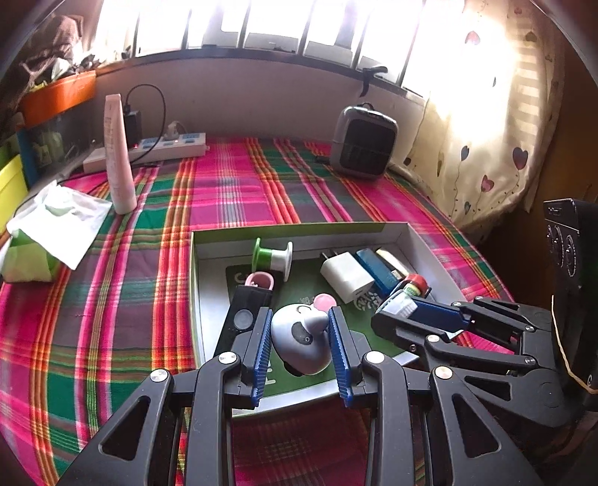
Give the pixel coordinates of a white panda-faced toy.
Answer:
(299, 336)

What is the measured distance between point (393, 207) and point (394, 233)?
12.0 cm

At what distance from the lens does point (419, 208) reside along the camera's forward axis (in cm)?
39.2

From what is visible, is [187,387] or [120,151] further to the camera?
[120,151]

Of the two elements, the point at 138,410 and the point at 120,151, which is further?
the point at 120,151

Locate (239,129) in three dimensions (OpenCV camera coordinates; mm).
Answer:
(-140, -298, 478)

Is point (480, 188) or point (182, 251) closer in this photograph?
point (182, 251)

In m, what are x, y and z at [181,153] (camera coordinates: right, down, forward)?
(-0.207, -0.179, 0.341)

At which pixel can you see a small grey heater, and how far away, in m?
[364, 143], 0.367 m

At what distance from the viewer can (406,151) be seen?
57.3 cm

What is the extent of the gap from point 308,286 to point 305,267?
0.023 metres

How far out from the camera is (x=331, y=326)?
0.338 ft

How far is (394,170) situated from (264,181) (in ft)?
1.134

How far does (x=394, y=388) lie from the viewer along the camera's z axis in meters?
0.059

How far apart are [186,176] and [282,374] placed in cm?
29.7

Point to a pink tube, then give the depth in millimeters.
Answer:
(119, 156), 176 millimeters

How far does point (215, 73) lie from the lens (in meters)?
0.374

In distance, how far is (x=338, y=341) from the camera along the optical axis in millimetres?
89

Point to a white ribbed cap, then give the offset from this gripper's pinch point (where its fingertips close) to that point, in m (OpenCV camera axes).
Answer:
[397, 304], offset (0.067, -0.001, 0.012)

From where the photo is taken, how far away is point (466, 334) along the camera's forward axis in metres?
0.197

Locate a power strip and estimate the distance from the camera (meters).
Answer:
(149, 151), 0.314 meters

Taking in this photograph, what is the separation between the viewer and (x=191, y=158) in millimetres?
353

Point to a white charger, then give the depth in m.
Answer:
[346, 275], 0.195 m
